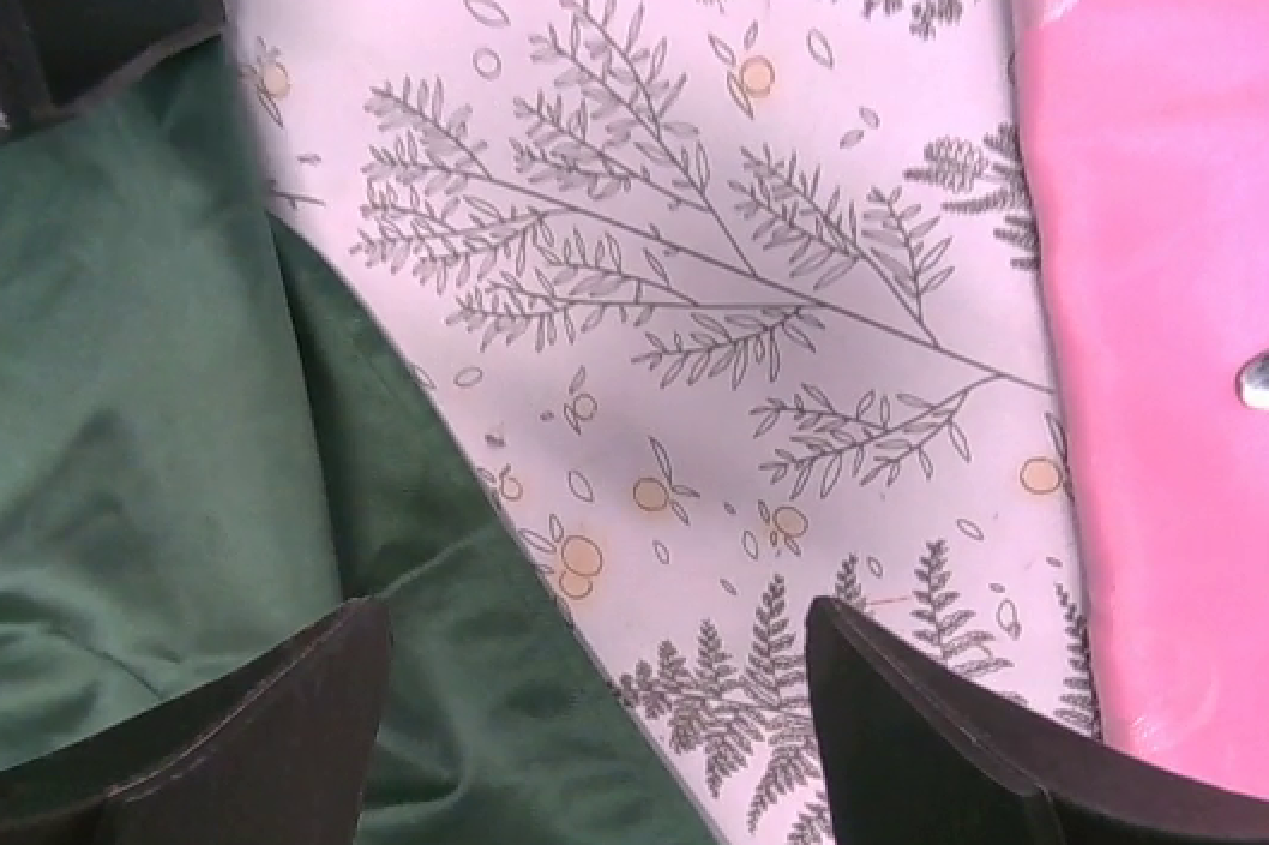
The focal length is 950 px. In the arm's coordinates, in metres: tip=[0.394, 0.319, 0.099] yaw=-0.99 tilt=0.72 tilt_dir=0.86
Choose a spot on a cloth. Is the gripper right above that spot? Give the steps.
Cloth: at (1195, 49)
Where the gripper would land: (682, 513)
Offset right in the image ≈ 0.099 m
Offset up in the image ≈ 0.096 m
Image right, in the arm's axes = (cos(yaw), sin(yaw)) = (cos(-0.99), sin(-0.99)) = (0.549, -0.836)
Image up, in the arm's axes = (-sin(yaw), cos(yaw)) = (0.836, 0.549)
Move = offset right × image right + offset up × image up = 0.099 × (0.549, -0.836) + 0.096 × (0.836, 0.549) = (0.135, -0.030) m
New position = tip + move = (0.394, 0.319) + (0.135, -0.030) = (0.529, 0.289) m
Distance to move = √(0.135² + (-0.030)²) = 0.138 m
Lined up (within 0.02 m)? 0.138 ≥ 0.02, so no
